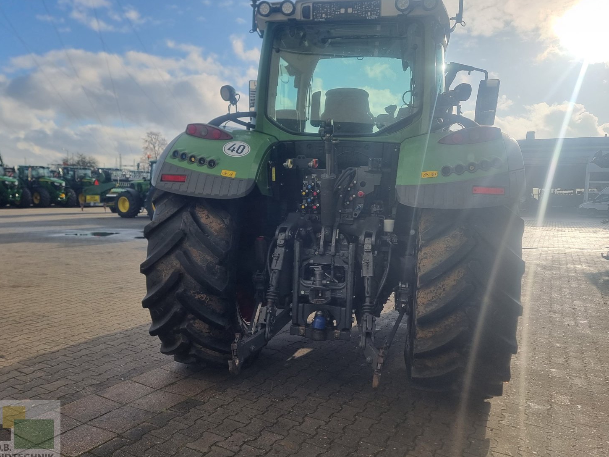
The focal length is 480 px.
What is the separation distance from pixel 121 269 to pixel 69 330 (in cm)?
389

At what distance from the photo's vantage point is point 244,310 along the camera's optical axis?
14.0ft

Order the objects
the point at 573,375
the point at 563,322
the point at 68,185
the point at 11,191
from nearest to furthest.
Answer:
the point at 573,375 → the point at 563,322 → the point at 11,191 → the point at 68,185

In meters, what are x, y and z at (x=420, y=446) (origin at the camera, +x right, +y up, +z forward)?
(0.69, -1.30, 2.87)

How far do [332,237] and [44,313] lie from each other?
13.0 ft

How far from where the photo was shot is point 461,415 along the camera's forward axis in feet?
10.8

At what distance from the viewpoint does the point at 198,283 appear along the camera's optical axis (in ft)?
11.2

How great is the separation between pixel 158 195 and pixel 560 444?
3231mm

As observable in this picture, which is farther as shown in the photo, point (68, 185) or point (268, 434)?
point (68, 185)

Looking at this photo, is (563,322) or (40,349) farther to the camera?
(563,322)

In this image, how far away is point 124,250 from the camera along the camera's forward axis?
36.6ft

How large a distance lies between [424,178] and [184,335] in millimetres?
2047

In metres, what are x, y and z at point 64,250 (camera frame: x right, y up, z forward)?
(-5.37, -0.50, 10.61)

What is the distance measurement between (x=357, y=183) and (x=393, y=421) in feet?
5.59

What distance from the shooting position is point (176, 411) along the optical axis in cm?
317

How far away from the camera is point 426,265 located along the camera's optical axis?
3.15 meters

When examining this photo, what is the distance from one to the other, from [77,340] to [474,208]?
3.86 m

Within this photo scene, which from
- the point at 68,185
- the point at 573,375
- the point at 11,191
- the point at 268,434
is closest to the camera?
the point at 268,434

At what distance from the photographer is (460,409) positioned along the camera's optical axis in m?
3.38

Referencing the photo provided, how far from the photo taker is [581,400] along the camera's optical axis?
367 cm

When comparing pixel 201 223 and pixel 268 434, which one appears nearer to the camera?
pixel 268 434

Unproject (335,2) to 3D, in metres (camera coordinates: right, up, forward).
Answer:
(0.24, 1.77, 3.80)

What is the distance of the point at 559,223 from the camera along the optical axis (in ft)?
80.4
